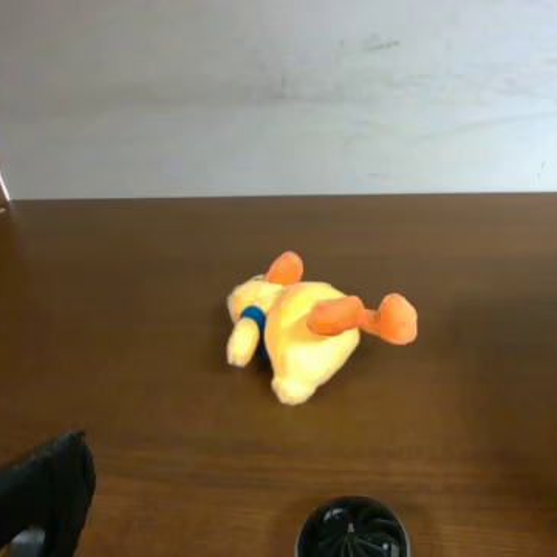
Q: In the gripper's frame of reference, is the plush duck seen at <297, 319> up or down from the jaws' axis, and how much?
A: down: 9.1 cm
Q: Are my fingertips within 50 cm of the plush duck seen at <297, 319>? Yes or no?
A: yes
